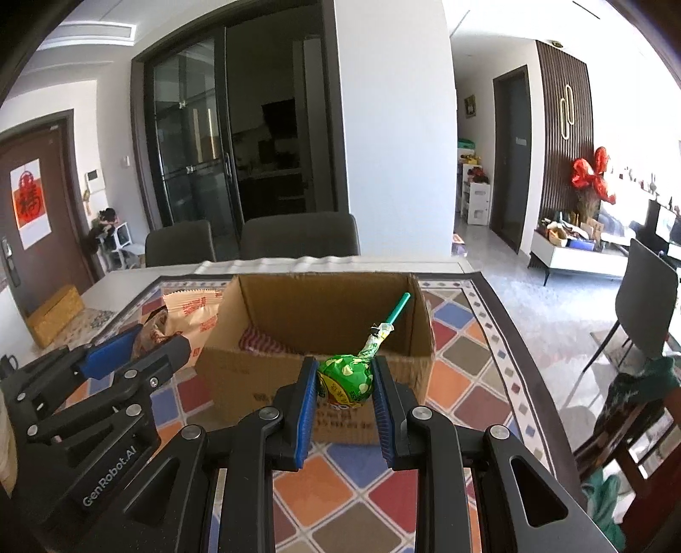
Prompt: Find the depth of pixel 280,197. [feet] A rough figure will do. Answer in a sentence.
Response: Pixel 280,197 sits about 10 feet away.

